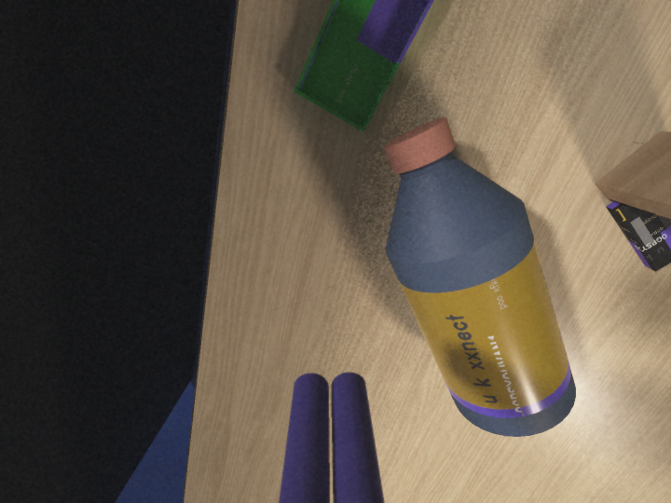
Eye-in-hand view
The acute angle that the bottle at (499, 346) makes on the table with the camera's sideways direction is 64 deg.
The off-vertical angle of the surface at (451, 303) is 65 deg.
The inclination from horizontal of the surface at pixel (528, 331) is 21 deg.
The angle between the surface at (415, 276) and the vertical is 43 deg.
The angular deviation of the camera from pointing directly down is 23 deg.
